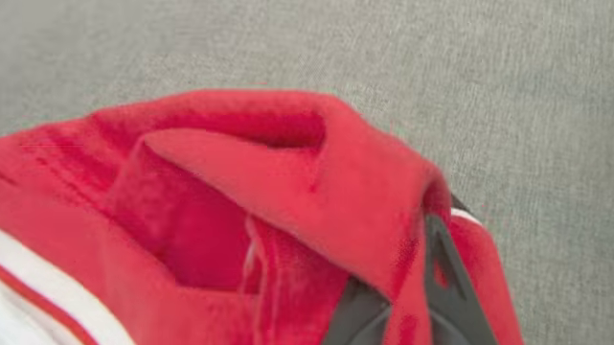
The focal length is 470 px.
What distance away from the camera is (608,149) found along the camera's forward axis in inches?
7.27

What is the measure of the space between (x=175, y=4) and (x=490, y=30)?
17.7 cm

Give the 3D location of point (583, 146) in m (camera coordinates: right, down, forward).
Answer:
(0.120, -0.012, 0.187)

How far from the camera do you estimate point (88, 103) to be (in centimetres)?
25.0

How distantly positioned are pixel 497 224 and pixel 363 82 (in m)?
0.09

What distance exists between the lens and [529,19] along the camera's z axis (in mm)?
230

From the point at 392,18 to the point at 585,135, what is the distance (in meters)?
0.12

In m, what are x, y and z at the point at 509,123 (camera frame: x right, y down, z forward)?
(0.089, -0.022, 0.198)

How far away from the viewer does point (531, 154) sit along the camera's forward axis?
0.615 feet

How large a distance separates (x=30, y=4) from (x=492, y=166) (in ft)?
0.99

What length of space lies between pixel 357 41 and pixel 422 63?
3.6 centimetres

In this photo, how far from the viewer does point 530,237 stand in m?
0.17

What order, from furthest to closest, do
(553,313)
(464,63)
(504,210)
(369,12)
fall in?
(369,12), (464,63), (504,210), (553,313)

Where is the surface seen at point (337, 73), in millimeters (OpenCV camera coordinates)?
(15, -48, 228)

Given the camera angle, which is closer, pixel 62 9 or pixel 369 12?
pixel 369 12

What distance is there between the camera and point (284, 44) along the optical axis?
247 millimetres

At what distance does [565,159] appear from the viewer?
0.18 m

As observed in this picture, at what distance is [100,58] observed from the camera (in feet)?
0.88

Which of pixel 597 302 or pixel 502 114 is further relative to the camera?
pixel 502 114

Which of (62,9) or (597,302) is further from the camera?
(62,9)

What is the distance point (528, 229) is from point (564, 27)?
0.396 feet

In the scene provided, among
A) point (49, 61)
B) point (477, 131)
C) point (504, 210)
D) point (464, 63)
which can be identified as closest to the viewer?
point (504, 210)

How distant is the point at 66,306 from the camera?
6.09 inches
